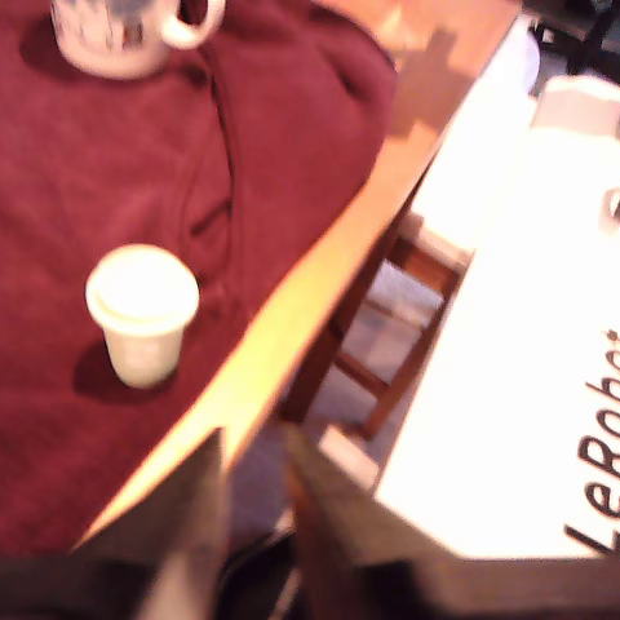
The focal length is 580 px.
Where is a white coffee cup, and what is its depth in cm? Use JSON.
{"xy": [120, 39], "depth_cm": 33.0}
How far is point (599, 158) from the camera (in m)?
0.345
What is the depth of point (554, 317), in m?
0.261
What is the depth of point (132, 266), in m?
0.198
